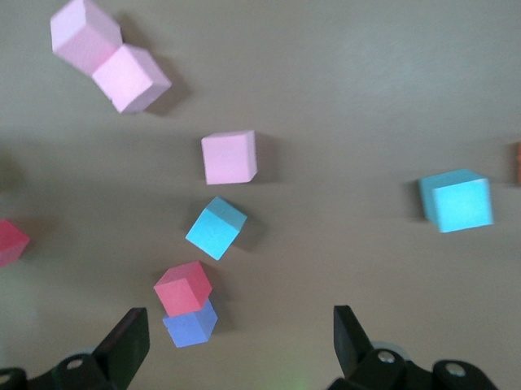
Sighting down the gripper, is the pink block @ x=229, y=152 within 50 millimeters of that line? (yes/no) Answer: no
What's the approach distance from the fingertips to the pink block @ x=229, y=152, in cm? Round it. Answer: 26 centimeters
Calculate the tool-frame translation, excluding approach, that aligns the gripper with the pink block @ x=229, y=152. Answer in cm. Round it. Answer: 3 centimeters left; 9 centimeters up
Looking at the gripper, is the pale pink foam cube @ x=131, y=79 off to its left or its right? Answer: left
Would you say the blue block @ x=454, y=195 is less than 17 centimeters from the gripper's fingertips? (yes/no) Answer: no
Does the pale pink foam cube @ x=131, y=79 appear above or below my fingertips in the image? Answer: above
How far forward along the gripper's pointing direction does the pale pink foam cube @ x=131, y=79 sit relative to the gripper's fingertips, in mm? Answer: 265 millimeters
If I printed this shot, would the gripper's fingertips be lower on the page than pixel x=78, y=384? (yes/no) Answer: no
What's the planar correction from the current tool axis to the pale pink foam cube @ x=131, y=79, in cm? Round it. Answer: 16 centimeters left; 18 centimeters up
